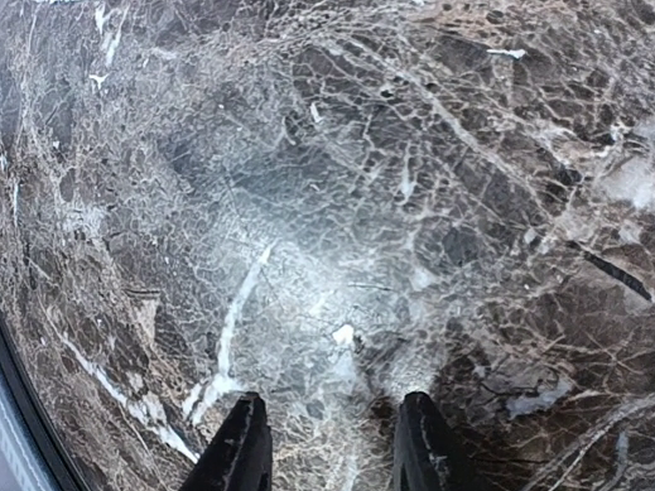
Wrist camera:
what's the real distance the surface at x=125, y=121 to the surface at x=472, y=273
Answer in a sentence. distance from the surface at x=125, y=121 to the surface at x=472, y=273 is roughly 138 millimeters
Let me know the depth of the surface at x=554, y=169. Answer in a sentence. As far as I can tell, the surface at x=554, y=169 is 80 millimeters from the camera.
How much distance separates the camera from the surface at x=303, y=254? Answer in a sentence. In this image, the depth of the surface at x=303, y=254 is roughly 111 millimeters.
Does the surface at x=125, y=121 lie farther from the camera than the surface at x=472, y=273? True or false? true
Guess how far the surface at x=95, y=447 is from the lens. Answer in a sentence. In camera coordinates, the surface at x=95, y=447 has a depth of 173 millimeters.
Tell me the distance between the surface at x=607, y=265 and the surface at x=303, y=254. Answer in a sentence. The Euclidean distance from the surface at x=607, y=265 to the surface at x=303, y=254 measures 72 millimeters.
